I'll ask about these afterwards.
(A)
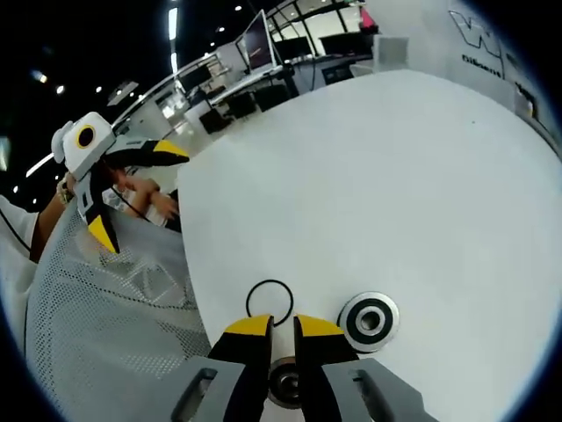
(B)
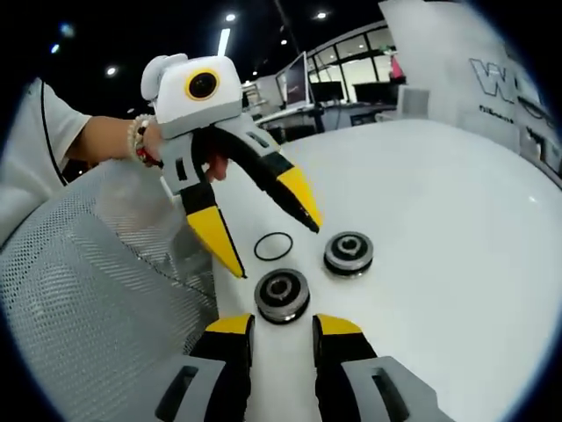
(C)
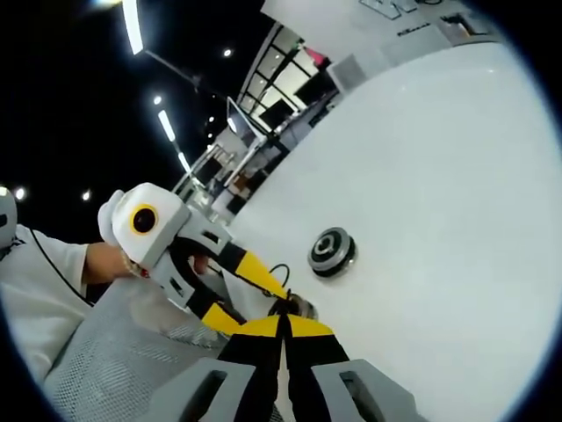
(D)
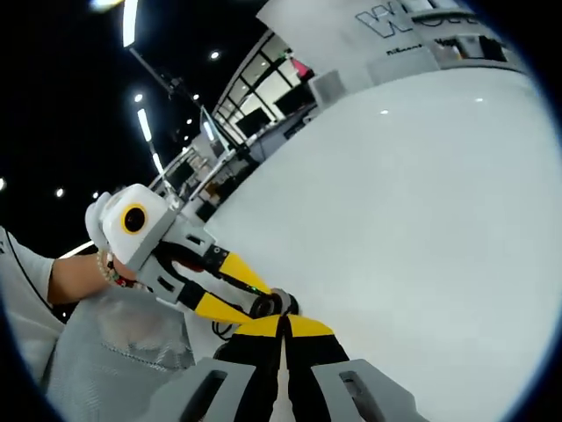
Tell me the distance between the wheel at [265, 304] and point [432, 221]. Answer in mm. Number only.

150

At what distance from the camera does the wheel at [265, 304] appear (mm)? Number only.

138

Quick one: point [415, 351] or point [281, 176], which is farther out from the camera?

point [281, 176]

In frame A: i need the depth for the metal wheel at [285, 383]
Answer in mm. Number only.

88

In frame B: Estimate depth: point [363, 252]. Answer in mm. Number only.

138

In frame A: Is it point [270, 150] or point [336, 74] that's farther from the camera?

point [336, 74]

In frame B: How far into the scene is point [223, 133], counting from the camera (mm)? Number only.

140

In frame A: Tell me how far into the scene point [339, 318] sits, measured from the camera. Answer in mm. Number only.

112

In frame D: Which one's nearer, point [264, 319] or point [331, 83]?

point [264, 319]

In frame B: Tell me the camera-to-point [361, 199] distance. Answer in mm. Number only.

230

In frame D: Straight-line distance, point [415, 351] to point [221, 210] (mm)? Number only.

590

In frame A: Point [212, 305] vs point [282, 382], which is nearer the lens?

point [282, 382]

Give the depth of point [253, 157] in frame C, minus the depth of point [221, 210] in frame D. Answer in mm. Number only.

132

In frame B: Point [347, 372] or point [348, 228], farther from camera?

point [348, 228]

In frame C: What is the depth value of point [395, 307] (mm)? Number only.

91

